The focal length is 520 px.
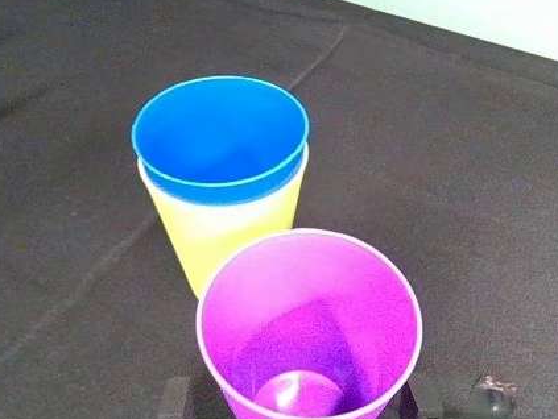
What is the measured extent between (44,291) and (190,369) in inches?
3.38

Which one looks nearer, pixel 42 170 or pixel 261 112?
pixel 261 112

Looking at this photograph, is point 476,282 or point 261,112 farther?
point 476,282

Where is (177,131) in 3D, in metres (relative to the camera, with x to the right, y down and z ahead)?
(-0.042, -0.032, 0.214)

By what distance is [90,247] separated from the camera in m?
0.268

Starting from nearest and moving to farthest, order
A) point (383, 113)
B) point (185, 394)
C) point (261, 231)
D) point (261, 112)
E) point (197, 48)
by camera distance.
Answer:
1. point (185, 394)
2. point (261, 231)
3. point (261, 112)
4. point (383, 113)
5. point (197, 48)

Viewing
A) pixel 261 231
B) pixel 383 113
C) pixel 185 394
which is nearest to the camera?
pixel 185 394

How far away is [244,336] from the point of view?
187mm

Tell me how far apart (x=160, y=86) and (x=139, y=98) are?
1.9 centimetres

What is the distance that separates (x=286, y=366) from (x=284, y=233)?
2.96 inches

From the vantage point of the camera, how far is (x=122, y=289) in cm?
25.0

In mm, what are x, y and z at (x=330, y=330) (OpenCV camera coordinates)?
(19, 46, 197)

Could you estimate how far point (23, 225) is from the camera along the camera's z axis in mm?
277

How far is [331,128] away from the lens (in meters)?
0.336

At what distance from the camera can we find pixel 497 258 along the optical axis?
0.265 meters

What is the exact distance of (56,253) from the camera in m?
0.264

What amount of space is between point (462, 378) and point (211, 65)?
0.276 metres

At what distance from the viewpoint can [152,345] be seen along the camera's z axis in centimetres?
22.9

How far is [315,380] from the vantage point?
216 mm

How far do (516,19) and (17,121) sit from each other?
0.570 meters

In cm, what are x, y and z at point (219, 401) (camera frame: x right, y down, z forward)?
(-2.5, 8.0, 21.3)

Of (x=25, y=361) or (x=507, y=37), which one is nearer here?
(x=25, y=361)

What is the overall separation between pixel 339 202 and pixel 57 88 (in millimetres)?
221
